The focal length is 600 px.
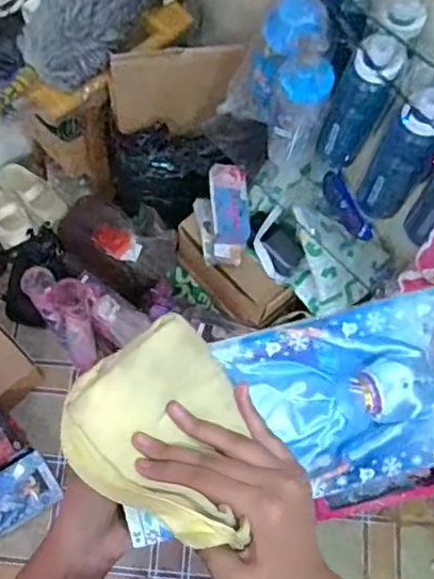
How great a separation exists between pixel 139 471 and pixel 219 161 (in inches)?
36.91

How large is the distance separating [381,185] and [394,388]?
0.596 m

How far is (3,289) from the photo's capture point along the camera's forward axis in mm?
1531

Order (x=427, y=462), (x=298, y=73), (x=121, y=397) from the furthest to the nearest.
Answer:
(x=298, y=73) → (x=427, y=462) → (x=121, y=397)

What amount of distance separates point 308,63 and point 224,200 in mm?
407

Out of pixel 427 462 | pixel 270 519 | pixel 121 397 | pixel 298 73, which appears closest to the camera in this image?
pixel 270 519

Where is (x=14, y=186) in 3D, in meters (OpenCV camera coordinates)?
(-0.553, -0.271, 1.659)

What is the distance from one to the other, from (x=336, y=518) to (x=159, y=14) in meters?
1.100

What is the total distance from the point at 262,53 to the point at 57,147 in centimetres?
64.7

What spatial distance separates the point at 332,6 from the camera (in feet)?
3.058

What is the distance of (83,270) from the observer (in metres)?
1.405

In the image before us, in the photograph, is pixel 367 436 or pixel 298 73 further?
pixel 298 73

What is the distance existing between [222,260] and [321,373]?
2.801ft

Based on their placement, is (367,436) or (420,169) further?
(420,169)

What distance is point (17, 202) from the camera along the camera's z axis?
5.413ft

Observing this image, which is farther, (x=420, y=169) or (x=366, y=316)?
(x=420, y=169)

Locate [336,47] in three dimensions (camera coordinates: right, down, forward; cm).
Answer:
(16.3, -33.0, 93.8)

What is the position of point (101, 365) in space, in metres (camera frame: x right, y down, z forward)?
(-0.075, 0.050, 0.380)

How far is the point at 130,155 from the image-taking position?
1.259m

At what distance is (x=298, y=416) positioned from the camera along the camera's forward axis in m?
0.419

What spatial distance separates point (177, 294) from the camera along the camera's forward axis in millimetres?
1536

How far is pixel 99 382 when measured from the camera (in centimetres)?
36.7

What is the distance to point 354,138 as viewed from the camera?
1.029 m
